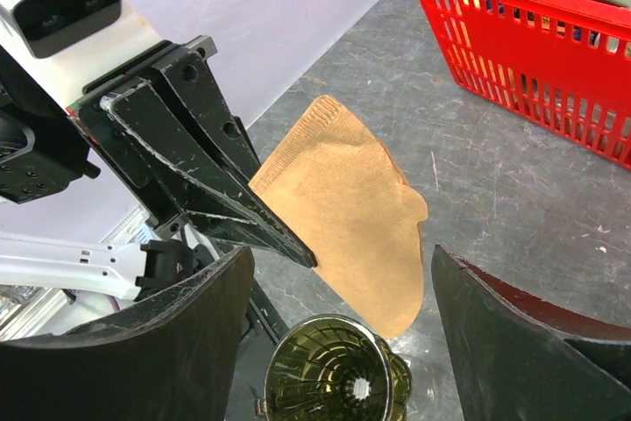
**How far away is the brown coffee filter at (330, 183) from the hand's fingertips?**
approx. 4 cm

